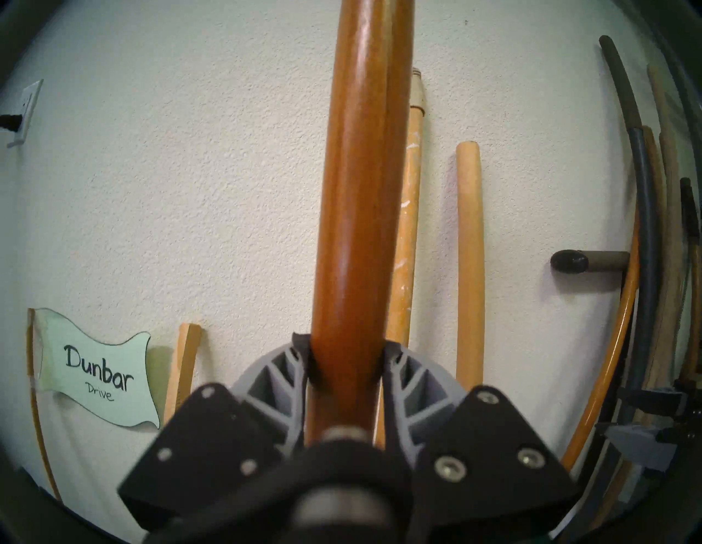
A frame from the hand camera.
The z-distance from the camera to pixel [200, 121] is 300 millimeters.
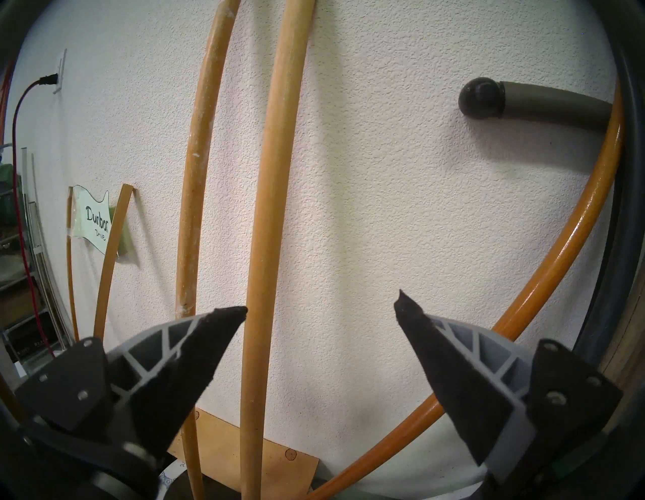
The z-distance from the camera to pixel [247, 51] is 275 millimeters.
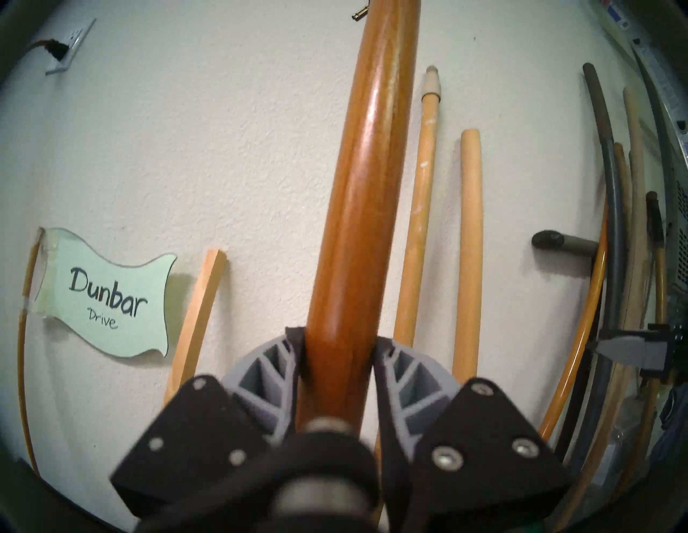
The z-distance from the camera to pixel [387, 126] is 111 millimeters.
